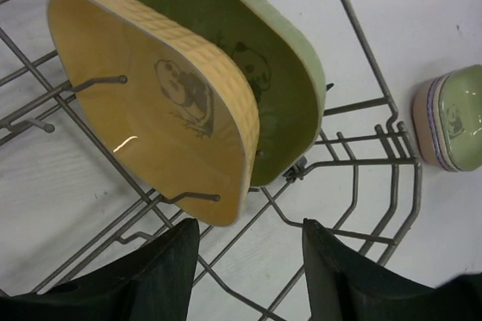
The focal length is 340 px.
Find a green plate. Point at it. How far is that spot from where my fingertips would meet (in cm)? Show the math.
Where the fingertips would meet: at (249, 226), depth ~ 14.9 cm
Green plate: at (468, 99), depth ~ 52.1 cm
Forward = object depth - fingertip depth = 52.1 - 14.9 = 37.2 cm
Right of the fingertips ~ 32.8 cm
Down from the fingertips ~ -15.8 cm
Total distance = sqrt(forward**2 + right**2 + down**2) = sqrt(37.2**2 + 32.8**2 + (-15.8)**2) = 52.1 cm
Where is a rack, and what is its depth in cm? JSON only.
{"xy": [391, 137], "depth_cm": 24.5}
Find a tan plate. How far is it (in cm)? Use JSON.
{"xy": [169, 146], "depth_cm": 24.4}
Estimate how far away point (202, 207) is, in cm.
23.4
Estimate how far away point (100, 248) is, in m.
0.252
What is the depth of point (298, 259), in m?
0.383
